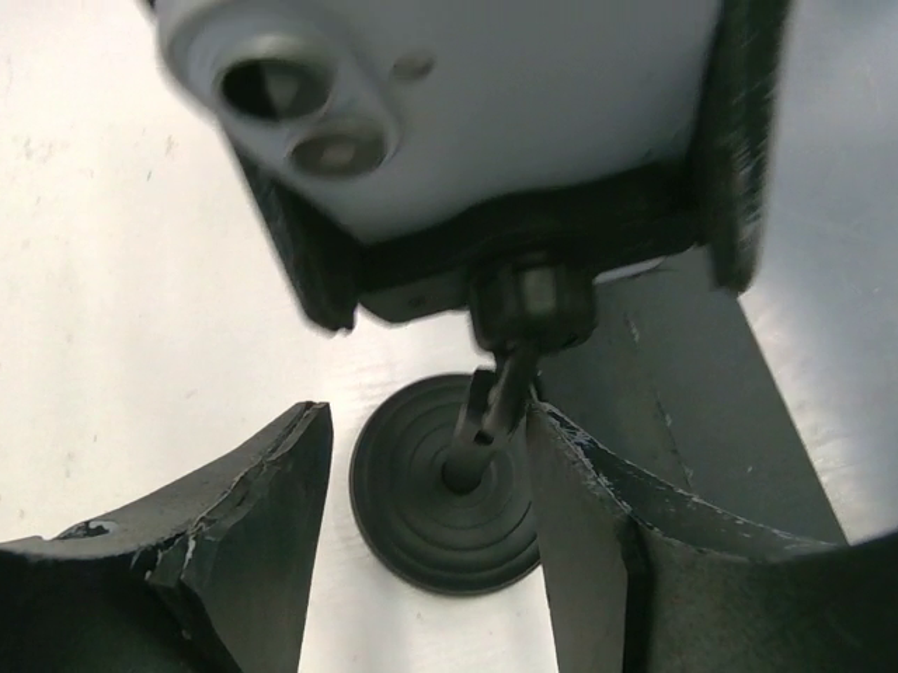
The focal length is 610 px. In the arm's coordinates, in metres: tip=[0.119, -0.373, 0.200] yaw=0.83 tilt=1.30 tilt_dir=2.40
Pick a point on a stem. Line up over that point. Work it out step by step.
Stem: at (487, 421)
Going straight down, the gripper lands at: (434, 519)
Gap right in the picture: about 0.015 m
Gap up in the picture: about 0.001 m
Picture right, in the arm's axes = (cos(yaw), sin(yaw)) = (cos(0.83), sin(0.83)) = (0.675, 0.738)
Picture up, in the arm's axes = (-sin(yaw), cos(yaw)) = (-0.738, 0.675)
Move = gap right * picture right + gap up * picture up = 0.015 * (0.675, 0.738) + 0.001 * (-0.738, 0.675) = (0.009, 0.012) m
New position = tip + move = (0.119, -0.373) + (0.009, 0.012) = (0.128, -0.361) m
Length of the move = sqrt(0.009^2 + 0.012^2) = 0.015 m
Lined up already (within 0.02 m)? 0.015 < 0.02, so yes
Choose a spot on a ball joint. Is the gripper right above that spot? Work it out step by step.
Ball joint: at (528, 295)
Going straight down, the gripper lands at: (434, 519)
Gap right in the picture: about 0.021 m
Gap up in the picture: about 0.016 m
Picture right, in the arm's axes = (cos(yaw), sin(yaw)) = (cos(0.83), sin(0.83)) = (0.675, 0.738)
Picture up, in the arm's axes = (-sin(yaw), cos(yaw)) = (-0.738, 0.675)
Move = gap right * picture right + gap up * picture up = 0.021 * (0.675, 0.738) + 0.016 * (-0.738, 0.675) = (0.002, 0.026) m
New position = tip + move = (0.119, -0.373) + (0.002, 0.026) = (0.121, -0.347) m
Length of the move = sqrt(0.002^2 + 0.026^2) = 0.026 m
Lined up (within 0.02 m)? 0.026 >= 0.02, so no
